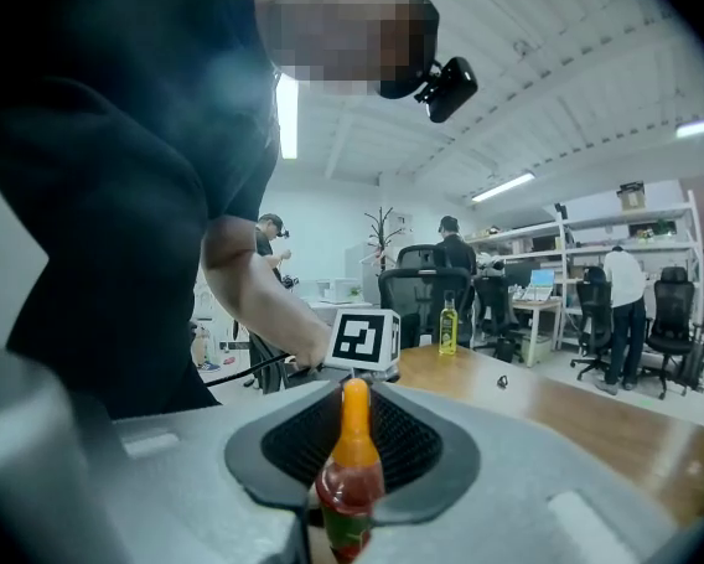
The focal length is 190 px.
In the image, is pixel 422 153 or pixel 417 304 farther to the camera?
pixel 422 153

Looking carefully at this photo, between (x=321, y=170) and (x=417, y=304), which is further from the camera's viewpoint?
(x=321, y=170)

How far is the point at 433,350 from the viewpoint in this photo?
597 mm

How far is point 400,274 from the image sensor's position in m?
0.981

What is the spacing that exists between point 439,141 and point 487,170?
4.143 ft

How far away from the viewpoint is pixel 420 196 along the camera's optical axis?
3.227 m

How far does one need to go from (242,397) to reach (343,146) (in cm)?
329.8

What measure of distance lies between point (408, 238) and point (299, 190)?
1930 mm

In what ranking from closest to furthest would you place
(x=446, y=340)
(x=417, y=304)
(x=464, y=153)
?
1. (x=446, y=340)
2. (x=417, y=304)
3. (x=464, y=153)

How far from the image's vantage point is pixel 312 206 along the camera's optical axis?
280.8 centimetres

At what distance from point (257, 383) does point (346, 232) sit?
7.819 feet

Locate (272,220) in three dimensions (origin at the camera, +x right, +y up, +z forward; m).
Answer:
(-0.686, 0.535, 1.511)

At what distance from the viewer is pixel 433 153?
7.945 ft

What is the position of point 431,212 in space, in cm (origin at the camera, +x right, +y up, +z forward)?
(150.0, 132.1, 327.5)

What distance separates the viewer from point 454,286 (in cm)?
93.8

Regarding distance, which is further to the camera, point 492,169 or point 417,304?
point 492,169

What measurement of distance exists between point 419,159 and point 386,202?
896 mm

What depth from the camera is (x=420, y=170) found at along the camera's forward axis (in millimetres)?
2833

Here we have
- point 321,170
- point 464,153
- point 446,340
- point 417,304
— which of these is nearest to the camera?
point 446,340

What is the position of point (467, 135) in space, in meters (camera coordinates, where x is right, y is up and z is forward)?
(1.462, 1.890, 1.824)

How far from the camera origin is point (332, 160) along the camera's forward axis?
2432 mm

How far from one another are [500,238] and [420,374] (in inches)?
147.54

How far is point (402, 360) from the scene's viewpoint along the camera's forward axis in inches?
21.29
